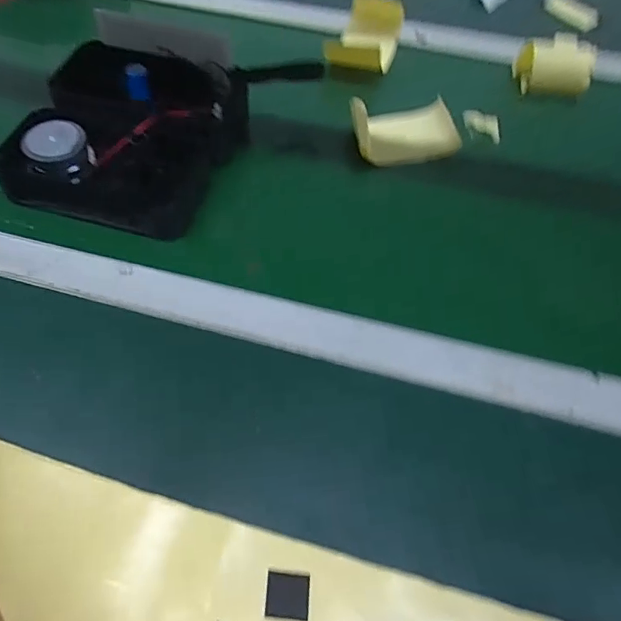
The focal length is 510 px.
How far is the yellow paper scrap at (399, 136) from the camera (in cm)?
50.7
